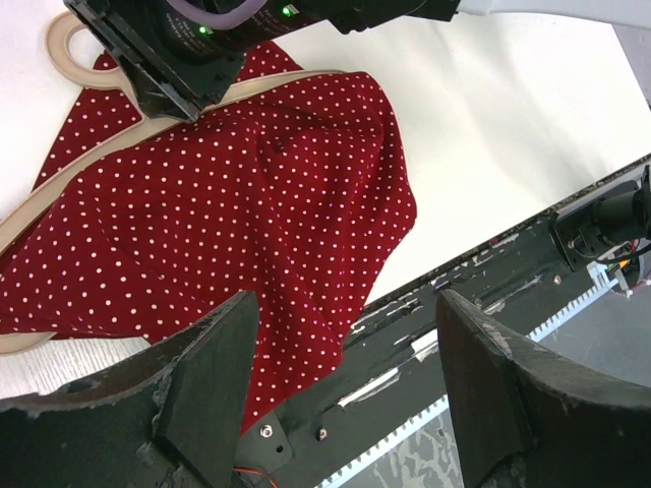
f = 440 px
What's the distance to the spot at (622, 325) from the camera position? 56.9 centimetres, roughly.
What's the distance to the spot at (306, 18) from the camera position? 22.8 centimetres, roughly.
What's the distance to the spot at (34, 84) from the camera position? 38.2 centimetres, roughly.
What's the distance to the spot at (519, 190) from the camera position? 55.2 centimetres, roughly.
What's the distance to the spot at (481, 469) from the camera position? 9.7 centimetres, roughly.
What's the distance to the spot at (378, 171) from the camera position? 45.2 centimetres, roughly.
